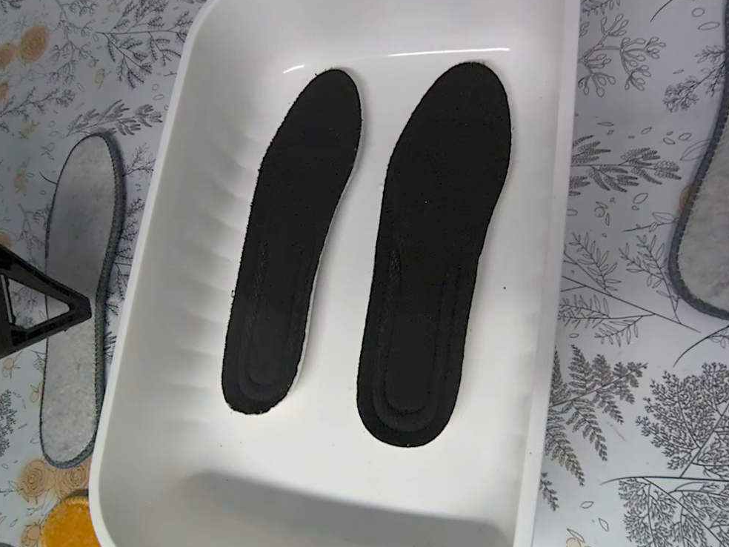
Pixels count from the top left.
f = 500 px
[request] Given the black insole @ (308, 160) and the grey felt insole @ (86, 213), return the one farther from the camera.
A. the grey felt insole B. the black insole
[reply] A
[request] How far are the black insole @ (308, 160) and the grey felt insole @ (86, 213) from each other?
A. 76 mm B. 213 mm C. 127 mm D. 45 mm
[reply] B
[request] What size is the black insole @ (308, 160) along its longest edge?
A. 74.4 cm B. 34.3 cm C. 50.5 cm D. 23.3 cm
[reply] D
